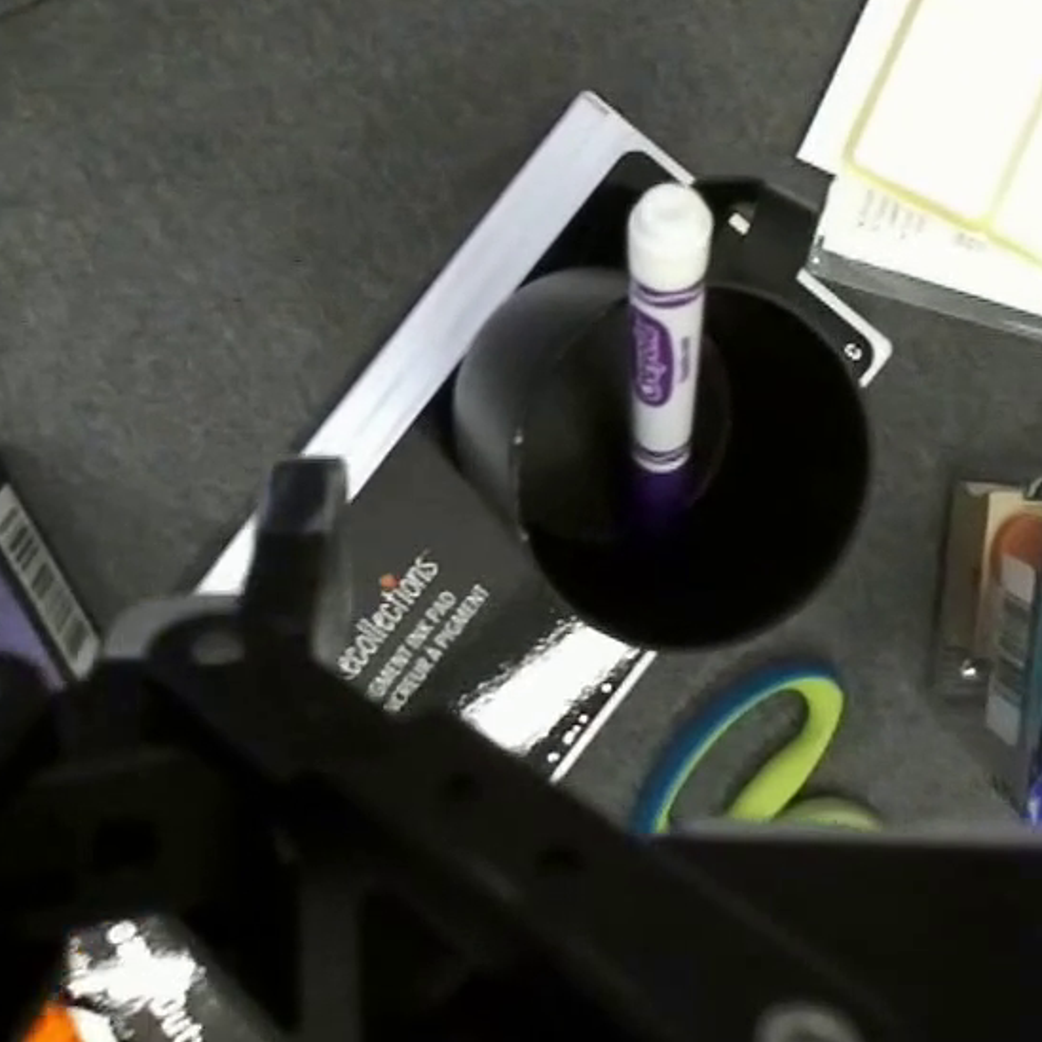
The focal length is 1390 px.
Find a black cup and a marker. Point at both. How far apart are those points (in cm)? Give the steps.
Black cup: at (688, 577), depth ~ 33.6 cm
Marker: at (670, 226), depth ~ 26.9 cm
Offset in the image plane ~ 7.9 cm
Depth offset = 33.6 - 26.9 = 6.7 cm
Total distance = sqrt(offset in the image plane**2 + depth offset**2) = sqrt(7.9**2 + 6.7**2) = 10.4 cm
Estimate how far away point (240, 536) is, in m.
0.414
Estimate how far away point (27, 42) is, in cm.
39.4
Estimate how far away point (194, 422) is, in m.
0.415
